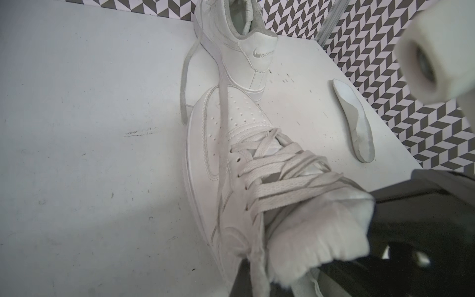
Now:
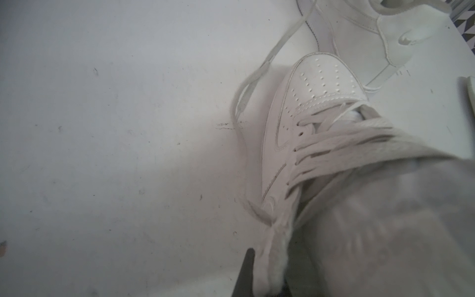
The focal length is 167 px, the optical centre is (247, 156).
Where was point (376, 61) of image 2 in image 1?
[248, 70]
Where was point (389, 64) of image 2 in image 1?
[255, 71]
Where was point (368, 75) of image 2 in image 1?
[247, 80]
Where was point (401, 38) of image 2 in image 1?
[254, 53]
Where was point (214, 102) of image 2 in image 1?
[121, 115]
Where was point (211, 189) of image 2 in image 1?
[122, 188]
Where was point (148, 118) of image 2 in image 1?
[44, 137]
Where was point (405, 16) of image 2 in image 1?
[250, 39]
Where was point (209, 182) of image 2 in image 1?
[119, 182]
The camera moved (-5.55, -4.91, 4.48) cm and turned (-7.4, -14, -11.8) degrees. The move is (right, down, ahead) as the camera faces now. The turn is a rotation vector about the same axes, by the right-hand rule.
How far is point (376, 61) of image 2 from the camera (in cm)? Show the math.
Match in image 1: (248, 70)
Lens distortion: small, but non-square pixels can throw off triangulation
Depth ≈ 19.0 cm
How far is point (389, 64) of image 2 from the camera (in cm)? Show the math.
Match in image 1: (255, 71)
Lens distortion: small, but non-square pixels can throw off triangulation
Depth ≈ 18.8 cm
